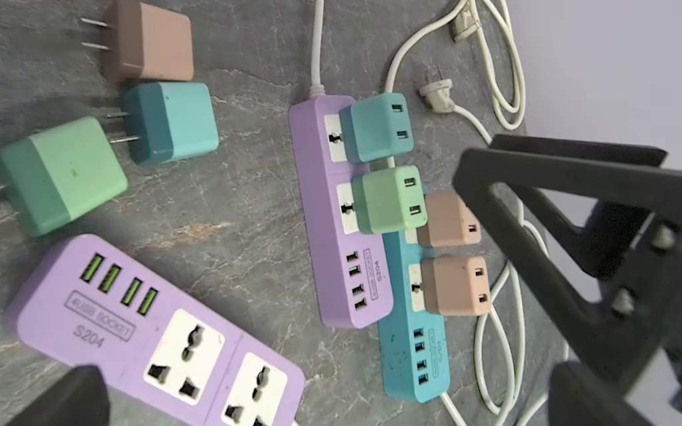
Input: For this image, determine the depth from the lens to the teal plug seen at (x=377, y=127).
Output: 312 millimetres
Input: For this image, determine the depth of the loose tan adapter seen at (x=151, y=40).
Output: 240 millimetres
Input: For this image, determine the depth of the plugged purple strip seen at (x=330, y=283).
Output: 335 millimetres
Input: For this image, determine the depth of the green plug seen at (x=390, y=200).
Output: 313 millimetres
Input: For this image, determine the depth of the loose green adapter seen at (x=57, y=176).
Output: 204 millimetres
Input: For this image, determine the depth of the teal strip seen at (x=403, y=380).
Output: 375 millimetres
